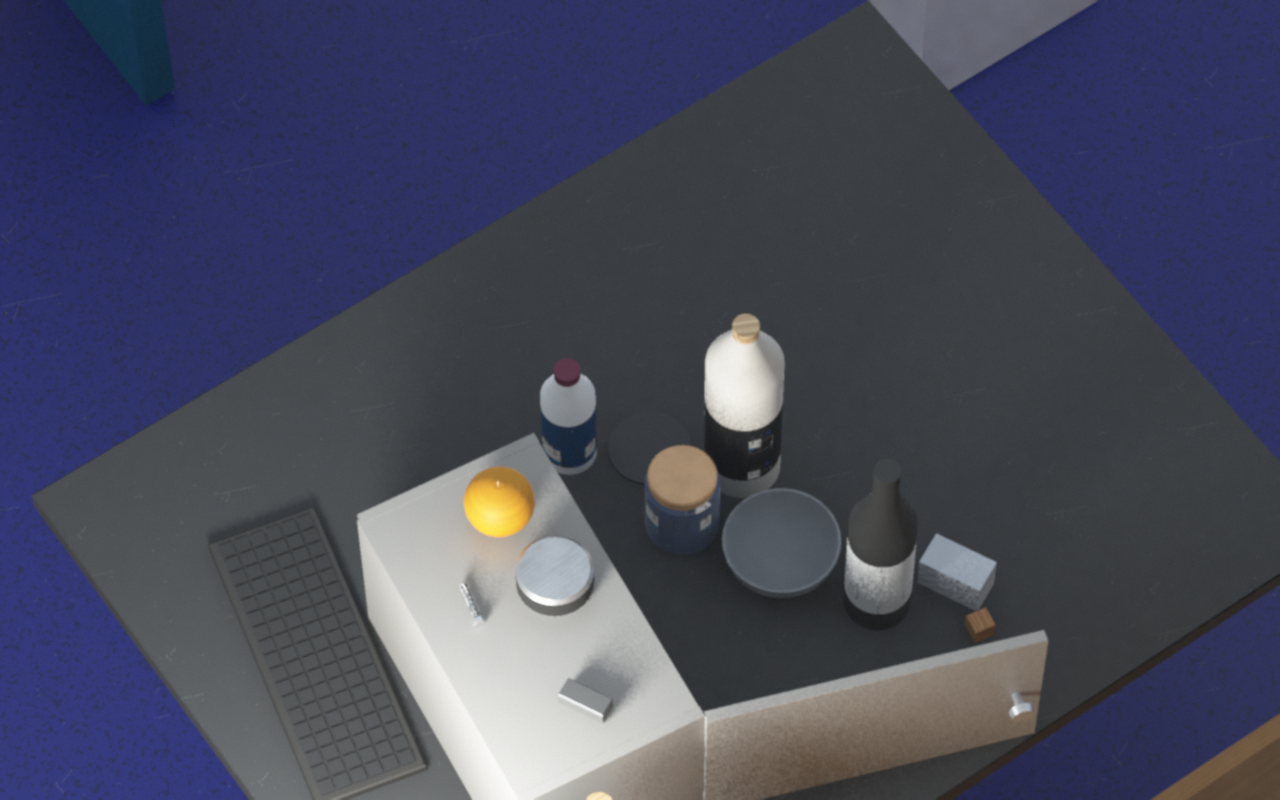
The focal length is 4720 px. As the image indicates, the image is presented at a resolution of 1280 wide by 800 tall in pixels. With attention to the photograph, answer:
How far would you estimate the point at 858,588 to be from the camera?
5.28 metres

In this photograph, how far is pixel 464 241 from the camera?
5.62m

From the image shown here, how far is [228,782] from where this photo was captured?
20.168 feet

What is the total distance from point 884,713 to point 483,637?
44.5cm

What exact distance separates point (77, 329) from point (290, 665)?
1.30 metres

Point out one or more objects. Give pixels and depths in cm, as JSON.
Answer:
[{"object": "block", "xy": [585, 700], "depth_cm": 503.2}, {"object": "bowl", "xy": [781, 542], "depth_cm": 540.4}]

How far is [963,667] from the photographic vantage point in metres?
5.09

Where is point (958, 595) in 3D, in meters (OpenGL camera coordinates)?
(0.361, -0.222, -5.355)

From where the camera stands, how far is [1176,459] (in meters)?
5.46

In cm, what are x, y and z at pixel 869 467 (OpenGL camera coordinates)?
(26.5, -7.8, -545.8)

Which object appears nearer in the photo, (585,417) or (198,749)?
(585,417)

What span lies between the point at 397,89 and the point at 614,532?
4.735 feet

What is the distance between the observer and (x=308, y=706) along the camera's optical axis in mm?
5287

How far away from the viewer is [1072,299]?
18.280ft

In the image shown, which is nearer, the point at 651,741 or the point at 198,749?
the point at 651,741

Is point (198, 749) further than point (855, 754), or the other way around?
point (198, 749)

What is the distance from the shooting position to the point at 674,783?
514.7 centimetres

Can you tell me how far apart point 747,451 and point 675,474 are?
8.9 cm
